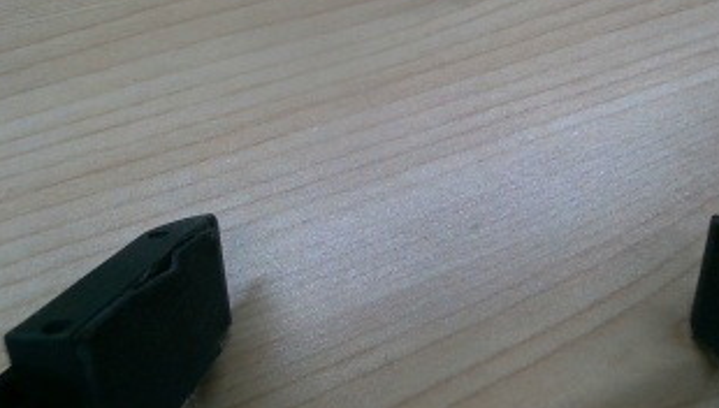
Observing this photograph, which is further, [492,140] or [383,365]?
[492,140]

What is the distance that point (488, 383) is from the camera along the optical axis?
0.296ft

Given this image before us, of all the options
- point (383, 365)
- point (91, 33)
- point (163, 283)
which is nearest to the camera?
point (163, 283)

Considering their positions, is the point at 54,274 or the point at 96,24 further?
the point at 96,24

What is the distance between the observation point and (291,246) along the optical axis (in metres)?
0.11

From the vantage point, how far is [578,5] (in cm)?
13.2

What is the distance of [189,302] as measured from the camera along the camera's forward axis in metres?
0.08

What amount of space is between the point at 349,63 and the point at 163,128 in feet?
0.15

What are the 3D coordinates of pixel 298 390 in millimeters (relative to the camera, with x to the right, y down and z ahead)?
(-11, 34, 93)

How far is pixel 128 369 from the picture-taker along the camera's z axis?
2.58 inches

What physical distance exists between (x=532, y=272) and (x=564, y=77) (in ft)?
0.17

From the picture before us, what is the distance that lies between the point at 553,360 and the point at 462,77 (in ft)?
0.23

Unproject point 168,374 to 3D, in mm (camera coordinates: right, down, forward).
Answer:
(-26, 24, 73)

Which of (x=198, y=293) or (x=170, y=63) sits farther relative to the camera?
(x=170, y=63)

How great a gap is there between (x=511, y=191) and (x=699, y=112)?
2.06 inches

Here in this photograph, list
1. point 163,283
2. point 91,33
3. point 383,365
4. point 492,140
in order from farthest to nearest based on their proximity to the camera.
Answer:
point 91,33 > point 492,140 > point 383,365 > point 163,283

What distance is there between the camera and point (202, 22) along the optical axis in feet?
0.46

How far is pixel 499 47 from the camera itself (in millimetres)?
127

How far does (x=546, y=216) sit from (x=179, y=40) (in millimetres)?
103

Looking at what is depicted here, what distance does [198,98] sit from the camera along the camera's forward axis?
0.13m

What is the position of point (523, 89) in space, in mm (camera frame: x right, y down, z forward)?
(40, -28, 121)

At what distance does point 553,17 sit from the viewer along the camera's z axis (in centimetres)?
13.1

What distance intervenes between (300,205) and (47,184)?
57mm
